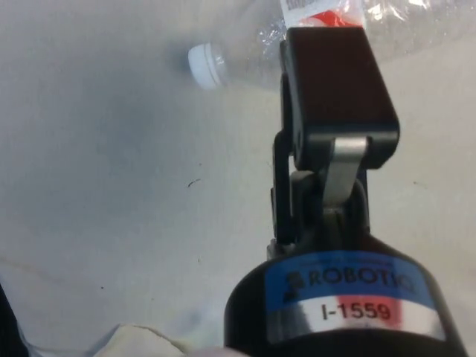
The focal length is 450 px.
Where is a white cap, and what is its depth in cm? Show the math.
Location: (202, 62)
Opposite edges: (197, 45), (210, 89)
Apparent size = sqrt((210 - 197)**2 + (89 - 45)**2) = 46 px
Real size ~ 3.2 cm
Distance from the camera = focal length * real size / apparent size = 450 * 3.2 / 46 = 31.3 cm
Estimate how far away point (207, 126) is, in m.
0.41
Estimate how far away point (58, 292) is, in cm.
57.5
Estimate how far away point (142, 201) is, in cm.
47.1
